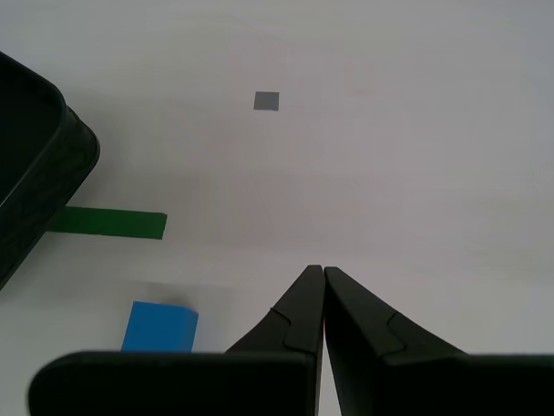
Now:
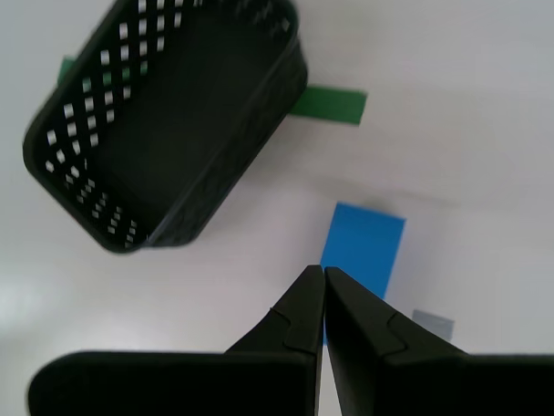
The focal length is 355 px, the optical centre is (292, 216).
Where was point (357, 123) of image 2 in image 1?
[159, 238]
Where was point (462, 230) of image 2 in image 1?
[243, 310]
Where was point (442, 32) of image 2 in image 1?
[219, 168]
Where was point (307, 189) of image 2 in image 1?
[120, 294]
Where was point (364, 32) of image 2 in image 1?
[164, 168]
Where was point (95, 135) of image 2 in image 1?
out of view
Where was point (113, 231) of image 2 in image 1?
out of view
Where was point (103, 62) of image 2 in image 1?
out of view
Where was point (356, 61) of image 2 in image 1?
[158, 190]
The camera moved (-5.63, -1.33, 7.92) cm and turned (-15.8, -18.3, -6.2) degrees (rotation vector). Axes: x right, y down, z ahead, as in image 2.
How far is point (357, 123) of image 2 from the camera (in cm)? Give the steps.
Same point in image 1: (159, 238)
Lens distortion: small
With the camera's turn undone = (159, 238) rotated by (15.8, 18.3, 6.2) degrees = (281, 132)
Disparity in x = 281 - 357 = -76 px
Pixels from centre = 281 - 292 = -11 px
Depth = (focal length * move right - pixels from centre * move ahead) / disparity = (355 * (-5.63) - (-11) * 7.92) / (-76) = (-1998.65 - (-87.12)) / (-76) = -1911.53 / (-76) = 25.2 cm
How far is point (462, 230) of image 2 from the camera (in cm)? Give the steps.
Same point in image 1: (243, 310)
Lens distortion: small
With the camera's turn undone = (243, 310) rotated by (15.8, 18.3, 6.2) degrees = (353, 210)
Disparity in x = 353 - 462 = -109 px
Pixels from centre = 353 - 292 = 61 px
Depth = (focal length * move right - pixels from centre * move ahead) / disparity = (355 * (-5.63) - 61 * 7.92) / (-109) = (-1998.65 - 483.12) / (-109) = -2481.77 / (-109) = 22.8 cm
